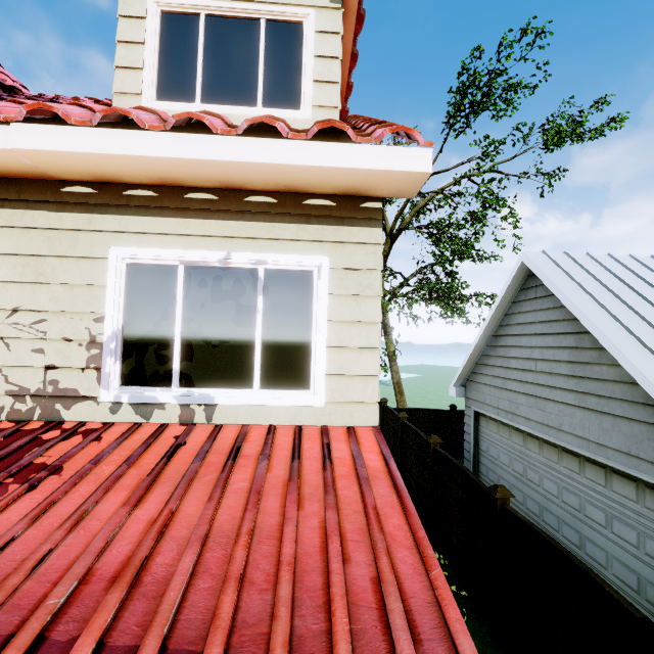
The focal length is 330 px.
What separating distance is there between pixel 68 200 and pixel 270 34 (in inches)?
98.3

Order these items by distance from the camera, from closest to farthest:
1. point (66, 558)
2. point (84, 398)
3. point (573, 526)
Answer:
point (66, 558)
point (84, 398)
point (573, 526)

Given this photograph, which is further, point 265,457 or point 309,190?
point 309,190

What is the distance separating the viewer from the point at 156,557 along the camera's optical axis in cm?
159

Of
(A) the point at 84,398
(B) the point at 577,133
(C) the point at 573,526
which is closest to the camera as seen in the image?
(A) the point at 84,398

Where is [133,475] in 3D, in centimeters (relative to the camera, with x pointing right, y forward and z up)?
(-130, 220, -100)

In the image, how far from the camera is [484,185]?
14.5 metres

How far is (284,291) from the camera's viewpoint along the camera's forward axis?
3109 mm

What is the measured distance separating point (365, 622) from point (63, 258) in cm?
354

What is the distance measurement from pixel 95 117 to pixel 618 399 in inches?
279

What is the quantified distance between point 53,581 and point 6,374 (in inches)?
90.3

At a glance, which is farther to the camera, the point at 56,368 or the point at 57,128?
the point at 56,368

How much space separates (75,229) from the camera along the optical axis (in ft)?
9.78

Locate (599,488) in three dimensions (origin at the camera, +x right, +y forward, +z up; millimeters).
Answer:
(4382, 5262, -2606)

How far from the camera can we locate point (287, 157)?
2.61m

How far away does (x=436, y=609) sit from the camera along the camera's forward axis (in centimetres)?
140

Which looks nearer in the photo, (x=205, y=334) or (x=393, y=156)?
(x=393, y=156)

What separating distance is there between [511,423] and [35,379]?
826 cm

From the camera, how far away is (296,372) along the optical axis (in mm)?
3080

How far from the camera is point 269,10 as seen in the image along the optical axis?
317cm

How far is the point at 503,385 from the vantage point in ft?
25.4

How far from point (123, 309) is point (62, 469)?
1375 mm

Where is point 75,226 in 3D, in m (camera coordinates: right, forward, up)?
(-2.29, 2.98, 0.92)
